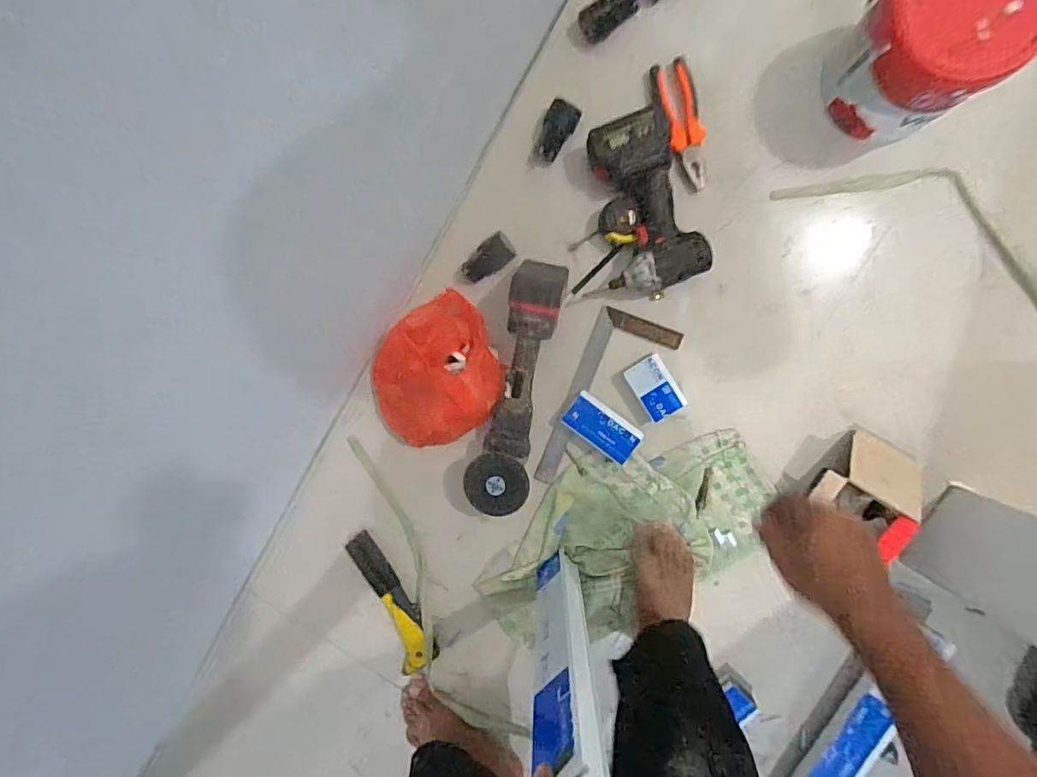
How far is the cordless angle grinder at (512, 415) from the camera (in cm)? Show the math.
Edge pixels: (537, 262), (489, 516)
True size parallel to the image plane ≈ 40.0 cm
Size in the image = √((537 - 489)² + (516 - 262)²) = 258 px
Focal length ≈ 530 px
Depth = focal length × true size / size in the image = 530 × 40.0 / 258 = 82.2 cm
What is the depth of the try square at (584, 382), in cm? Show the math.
Edge pixels: (621, 309), (547, 483)
True size parallel to the image plane ≈ 30.2 cm
Size in the image = √((621 - 547)² + (483 - 309)²) = 189 px
Depth = focal length × true size / size in the image = 530 × 30.2 / 189 = 84.7 cm
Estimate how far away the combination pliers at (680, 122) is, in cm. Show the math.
Edge pixels: (659, 64), (701, 190)
True size parallel to the image plane ≈ 20.0 cm
Size in the image = √((701 - 659)² + (190 - 64)²) = 133 px
Depth = focal length × true size / size in the image = 530 × 20.0 / 133 = 79.7 cm
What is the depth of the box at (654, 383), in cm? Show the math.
Edge pixels: (637, 360), (672, 415)
True size parallel to the image plane ≈ 10.2 cm
Size in the image = √((672 - 637)² + (415 - 360)²) = 65 px
Depth = focal length × true size / size in the image = 530 × 10.2 / 65 = 83.2 cm
